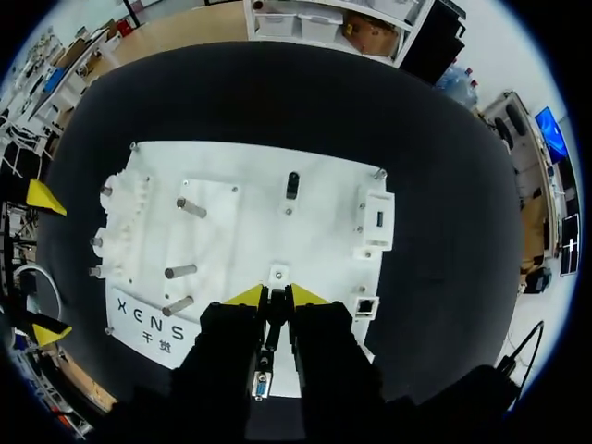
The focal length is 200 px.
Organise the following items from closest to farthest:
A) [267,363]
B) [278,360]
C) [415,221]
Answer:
[267,363] < [278,360] < [415,221]

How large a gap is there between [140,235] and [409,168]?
29.8cm

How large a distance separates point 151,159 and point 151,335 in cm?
19.3

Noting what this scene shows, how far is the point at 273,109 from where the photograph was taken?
191 mm

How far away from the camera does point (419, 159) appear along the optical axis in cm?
18.6

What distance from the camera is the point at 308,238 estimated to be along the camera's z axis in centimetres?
16.3

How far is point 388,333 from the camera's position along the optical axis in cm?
15.6

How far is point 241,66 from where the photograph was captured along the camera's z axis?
0.676 ft

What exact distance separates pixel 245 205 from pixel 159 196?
93 mm

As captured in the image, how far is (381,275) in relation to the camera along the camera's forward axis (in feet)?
0.545

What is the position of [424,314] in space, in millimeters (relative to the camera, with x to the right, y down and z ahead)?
(157, 111, 161)

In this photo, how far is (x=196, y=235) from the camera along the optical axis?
0.159 meters

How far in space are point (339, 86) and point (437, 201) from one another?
0.608 ft

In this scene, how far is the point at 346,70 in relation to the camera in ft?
0.677

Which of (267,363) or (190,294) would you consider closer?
(267,363)

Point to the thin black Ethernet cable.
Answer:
(275, 319)

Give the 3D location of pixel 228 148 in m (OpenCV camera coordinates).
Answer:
(-0.056, -0.067, 0.177)

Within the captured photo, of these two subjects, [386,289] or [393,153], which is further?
[393,153]
